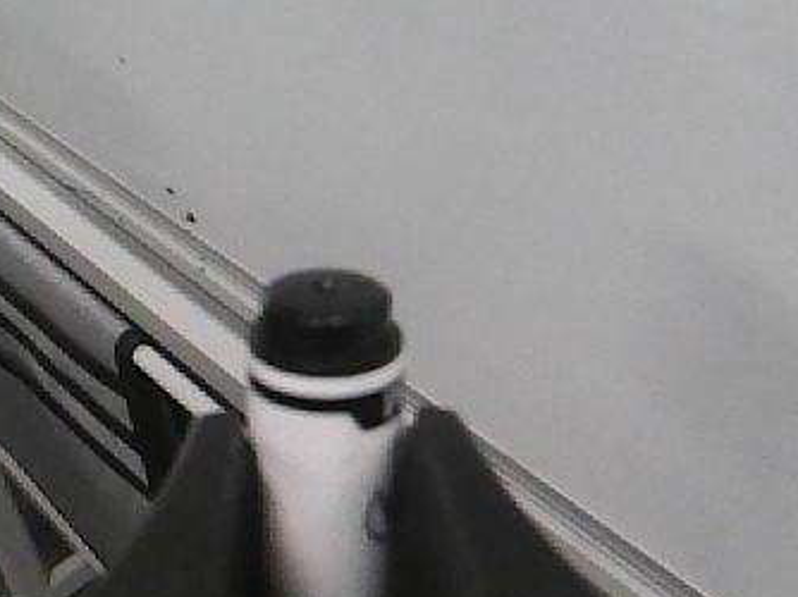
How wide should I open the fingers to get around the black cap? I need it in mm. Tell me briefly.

To fit around the black cap, the fingers should spread 13 mm.

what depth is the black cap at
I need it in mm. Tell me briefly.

The distance between the lens and the black cap is 105 mm.

